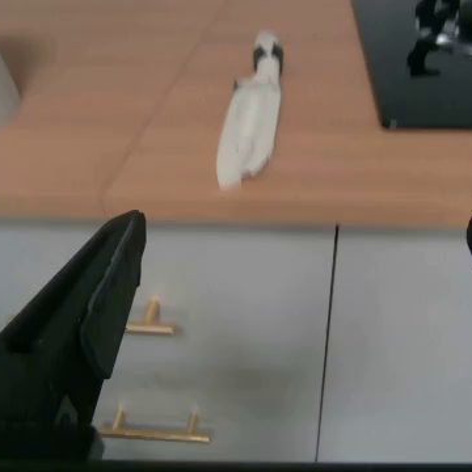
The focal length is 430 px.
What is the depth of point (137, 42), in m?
0.457
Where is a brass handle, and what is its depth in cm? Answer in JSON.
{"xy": [154, 434], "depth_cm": 57.6}
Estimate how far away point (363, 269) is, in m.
0.360
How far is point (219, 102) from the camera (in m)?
0.359
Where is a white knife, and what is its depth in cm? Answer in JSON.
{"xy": [247, 139], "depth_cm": 29.3}
